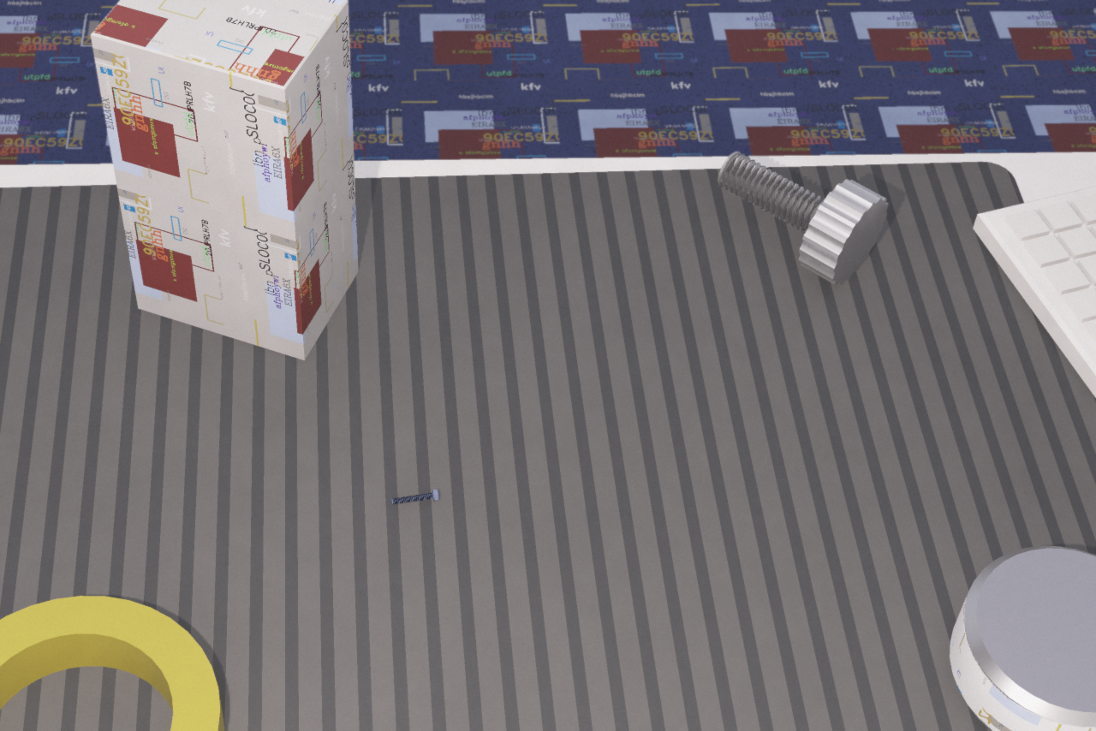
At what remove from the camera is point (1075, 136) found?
2110 mm

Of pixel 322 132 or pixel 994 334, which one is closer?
pixel 322 132

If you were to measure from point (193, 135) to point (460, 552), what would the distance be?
0.681ft

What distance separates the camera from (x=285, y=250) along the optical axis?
0.78 m

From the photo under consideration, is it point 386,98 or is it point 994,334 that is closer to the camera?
point 994,334

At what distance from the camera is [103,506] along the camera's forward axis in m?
0.77

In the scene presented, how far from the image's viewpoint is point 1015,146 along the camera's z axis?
82.39 inches

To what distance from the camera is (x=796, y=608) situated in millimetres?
758

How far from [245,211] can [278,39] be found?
81mm

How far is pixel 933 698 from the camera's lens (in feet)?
2.40

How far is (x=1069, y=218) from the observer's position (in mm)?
899

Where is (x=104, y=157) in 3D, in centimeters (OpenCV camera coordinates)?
(-49.3, -23.0, 199.9)

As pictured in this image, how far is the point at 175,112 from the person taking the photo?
742 mm

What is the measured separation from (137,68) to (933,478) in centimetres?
38.8

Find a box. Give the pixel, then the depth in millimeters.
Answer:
(234, 161), 751 millimeters

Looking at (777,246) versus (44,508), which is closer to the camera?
(44,508)

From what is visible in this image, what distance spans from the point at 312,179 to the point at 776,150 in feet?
4.45

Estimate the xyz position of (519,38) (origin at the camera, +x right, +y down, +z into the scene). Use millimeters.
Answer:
(-35, -395, 2175)
